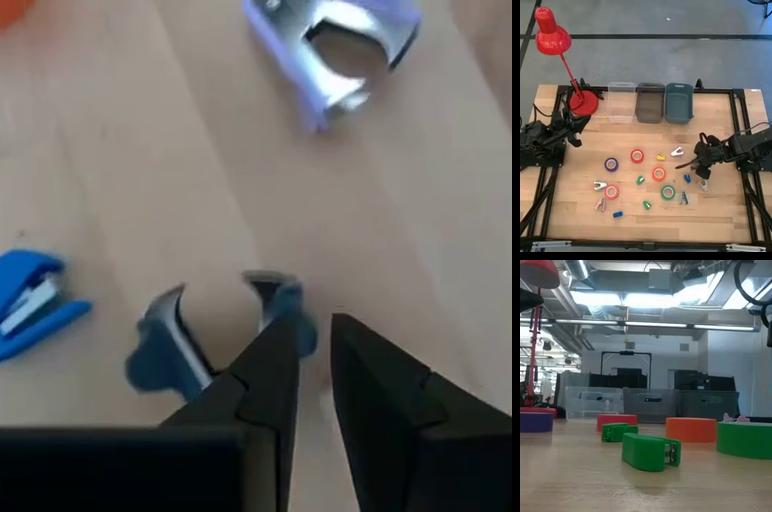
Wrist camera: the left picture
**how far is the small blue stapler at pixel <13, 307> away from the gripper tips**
roughly 0.095 meters

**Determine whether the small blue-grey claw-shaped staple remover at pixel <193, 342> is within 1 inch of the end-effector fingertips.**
no

